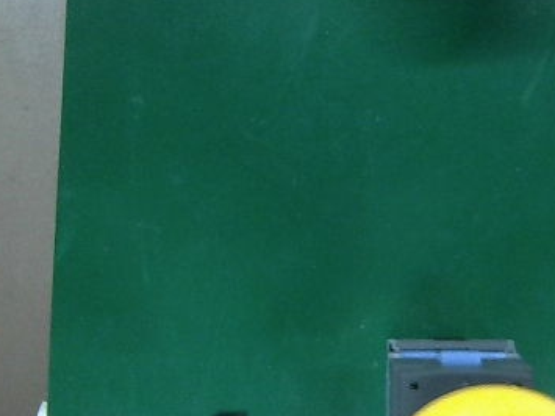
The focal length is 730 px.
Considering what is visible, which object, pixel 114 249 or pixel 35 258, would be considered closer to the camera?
pixel 114 249

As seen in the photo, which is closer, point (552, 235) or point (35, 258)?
point (552, 235)

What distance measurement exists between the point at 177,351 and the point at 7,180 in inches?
4.45

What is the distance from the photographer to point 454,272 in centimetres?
17.5

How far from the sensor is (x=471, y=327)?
174mm

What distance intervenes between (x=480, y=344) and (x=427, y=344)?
1.3 cm

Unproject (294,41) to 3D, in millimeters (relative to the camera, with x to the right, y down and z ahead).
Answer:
(4, -41, 178)

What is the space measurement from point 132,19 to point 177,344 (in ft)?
0.262

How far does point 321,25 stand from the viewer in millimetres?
178

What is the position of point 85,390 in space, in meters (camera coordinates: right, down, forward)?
(-0.046, 0.043, 0.182)

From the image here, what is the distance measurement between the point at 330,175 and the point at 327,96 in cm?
2.0

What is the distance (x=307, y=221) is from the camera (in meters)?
0.178

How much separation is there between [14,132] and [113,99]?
92mm

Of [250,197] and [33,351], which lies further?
[33,351]

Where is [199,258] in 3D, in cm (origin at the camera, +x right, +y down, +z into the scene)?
(-1.9, 1.2, 18.0)

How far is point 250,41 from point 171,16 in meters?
0.020

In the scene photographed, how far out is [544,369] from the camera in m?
0.173

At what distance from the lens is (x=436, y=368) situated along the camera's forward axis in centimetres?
15.0

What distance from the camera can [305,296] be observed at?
0.583 feet

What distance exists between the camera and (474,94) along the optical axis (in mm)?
175

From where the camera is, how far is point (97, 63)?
0.597 ft
